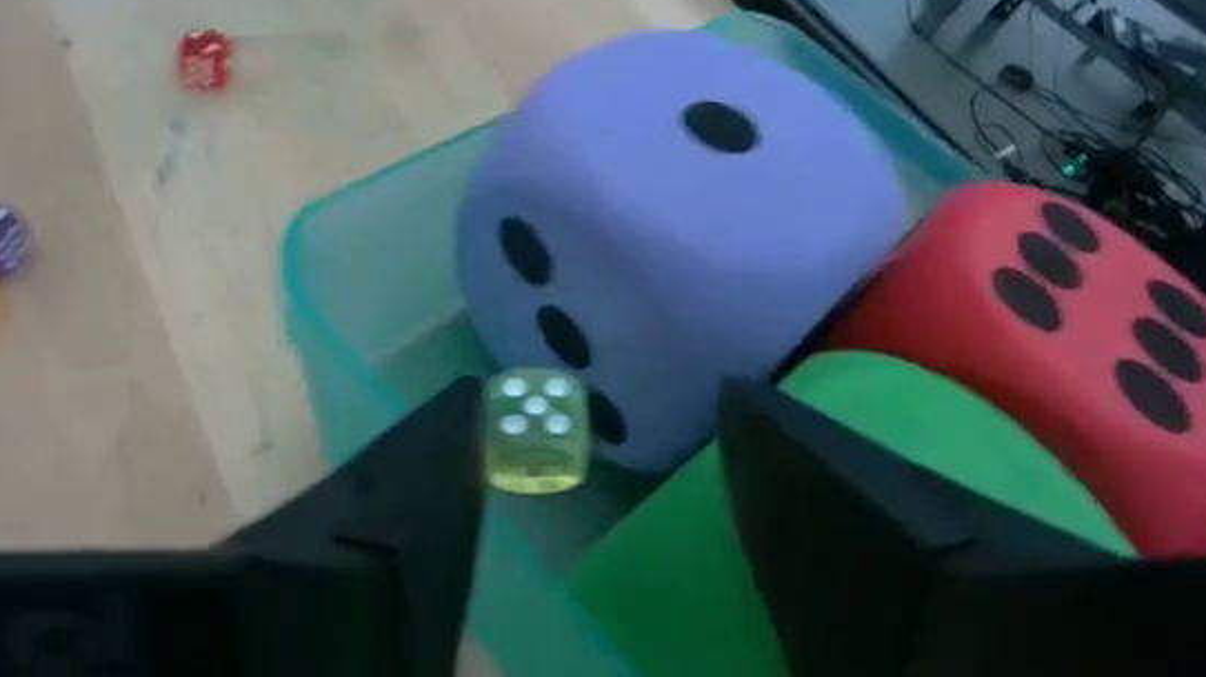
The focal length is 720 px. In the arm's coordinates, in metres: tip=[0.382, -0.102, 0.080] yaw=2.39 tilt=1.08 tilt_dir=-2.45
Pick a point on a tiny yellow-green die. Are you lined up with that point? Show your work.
Tiny yellow-green die: at (534, 429)
Spot straight below the gripper: (601, 400)
Offset right in the picture ≈ -0.012 m
Offset up in the picture ≈ -0.007 m
Picture right, in the arm's axes = (cos(yaw), sin(yaw)) = (cos(2.39), sin(2.39)) = (-0.731, 0.683)
Picture up, in the arm's axes = (-sin(yaw), cos(yaw)) = (-0.683, -0.731)
Move = offset right × picture right + offset up × picture up = -0.012 × (-0.731, 0.683) + (-0.007) × (-0.683, -0.731) = (0.014, -0.003) m
Target = tip + move = (0.382, -0.102) + (0.014, -0.003) = (0.396, -0.105) m
Length of the move = √(0.014² + (-0.003)²) = 0.014 m
Lined up (within 0.02 m)? 0.014 < 0.02, so yes
